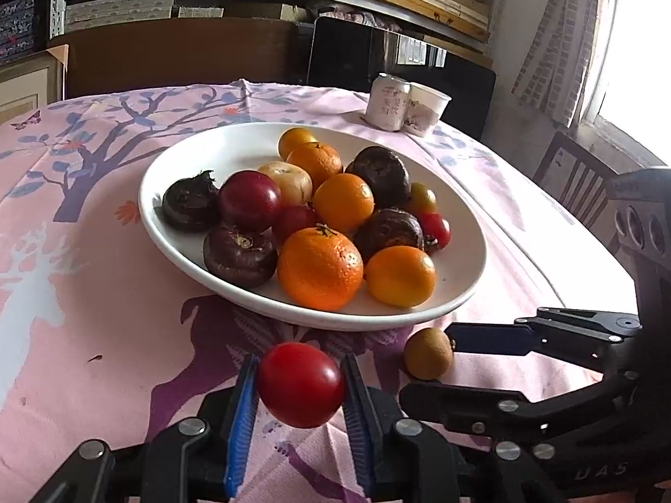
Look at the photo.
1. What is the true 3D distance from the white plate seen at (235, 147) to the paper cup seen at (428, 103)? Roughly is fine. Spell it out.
thirty-six centimetres
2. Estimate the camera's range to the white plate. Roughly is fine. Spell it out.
twenty-nine centimetres
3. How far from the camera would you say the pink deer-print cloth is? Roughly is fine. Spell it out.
fourteen centimetres
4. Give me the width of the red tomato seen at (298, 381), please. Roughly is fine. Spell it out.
three centimetres
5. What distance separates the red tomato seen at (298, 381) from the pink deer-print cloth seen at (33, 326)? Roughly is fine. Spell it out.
sixteen centimetres
